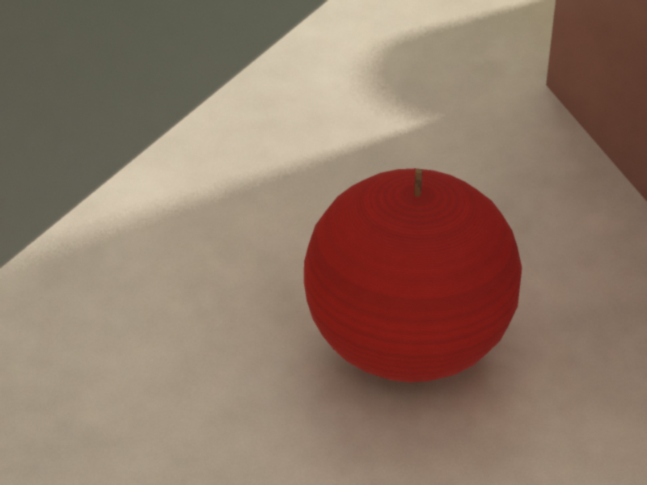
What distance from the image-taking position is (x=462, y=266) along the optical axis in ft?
2.06

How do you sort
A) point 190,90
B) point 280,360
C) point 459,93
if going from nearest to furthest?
point 280,360, point 459,93, point 190,90

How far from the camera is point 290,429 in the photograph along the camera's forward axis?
64.9 cm

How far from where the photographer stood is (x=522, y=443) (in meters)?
0.65

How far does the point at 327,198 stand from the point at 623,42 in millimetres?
137

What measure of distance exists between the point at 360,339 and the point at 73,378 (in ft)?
0.36

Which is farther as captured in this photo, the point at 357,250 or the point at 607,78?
the point at 607,78

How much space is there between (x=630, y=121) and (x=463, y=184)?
0.14 metres

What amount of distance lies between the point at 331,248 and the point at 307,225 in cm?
10.7

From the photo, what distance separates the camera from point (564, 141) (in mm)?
795

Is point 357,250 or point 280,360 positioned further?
point 280,360

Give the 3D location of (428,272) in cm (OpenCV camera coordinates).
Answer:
(3.6, 1.0, 62.3)

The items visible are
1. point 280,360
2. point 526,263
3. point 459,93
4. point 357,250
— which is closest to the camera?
point 357,250

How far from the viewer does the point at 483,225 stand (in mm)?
637

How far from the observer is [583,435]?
650mm

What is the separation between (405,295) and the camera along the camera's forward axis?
62.4cm

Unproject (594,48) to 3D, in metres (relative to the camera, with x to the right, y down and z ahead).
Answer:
(0.115, -0.082, 0.777)

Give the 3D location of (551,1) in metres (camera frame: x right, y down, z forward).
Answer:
(0.111, -0.117, 0.888)

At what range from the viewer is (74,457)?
0.64 m

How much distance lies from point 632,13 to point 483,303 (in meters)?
0.17

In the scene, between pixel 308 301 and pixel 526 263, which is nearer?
pixel 308 301

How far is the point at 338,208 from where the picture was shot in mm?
648

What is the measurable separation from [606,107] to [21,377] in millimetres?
277
